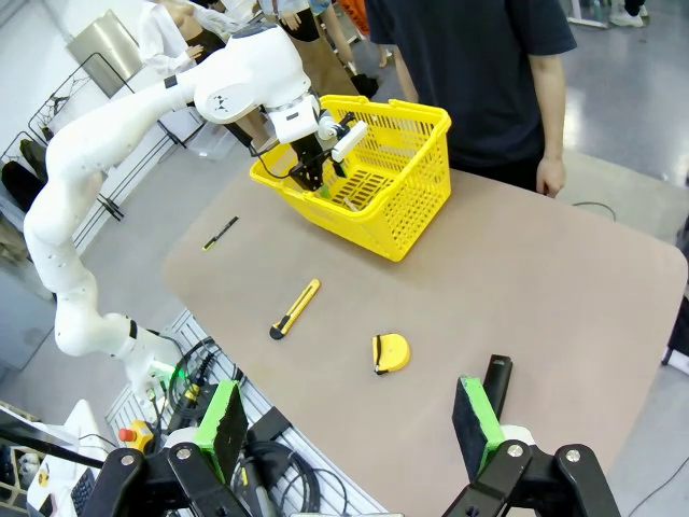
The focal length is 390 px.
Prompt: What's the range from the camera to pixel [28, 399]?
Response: 278.7 centimeters.

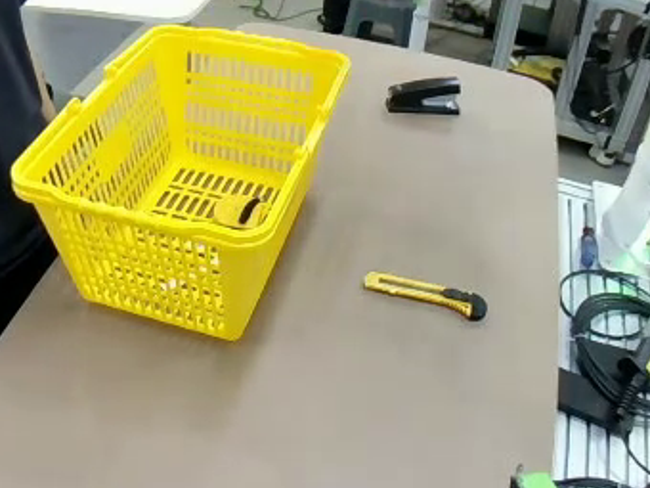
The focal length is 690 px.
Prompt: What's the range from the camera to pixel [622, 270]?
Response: 106.6 centimeters.

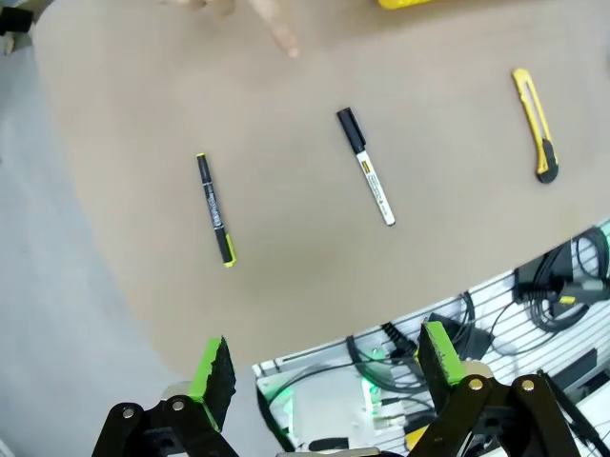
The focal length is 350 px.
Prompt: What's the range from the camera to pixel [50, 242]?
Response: 130.8 centimeters.

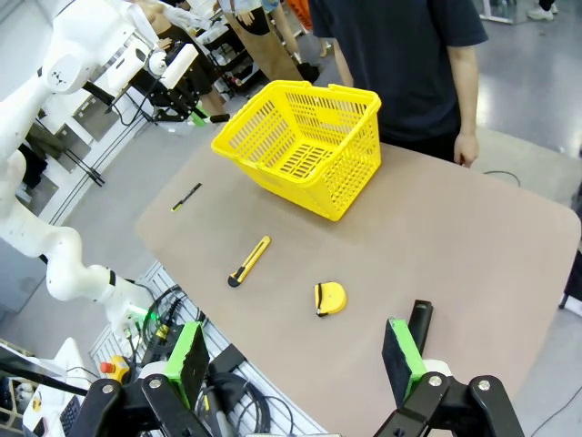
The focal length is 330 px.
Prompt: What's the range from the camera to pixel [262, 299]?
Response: 70.1 centimeters.

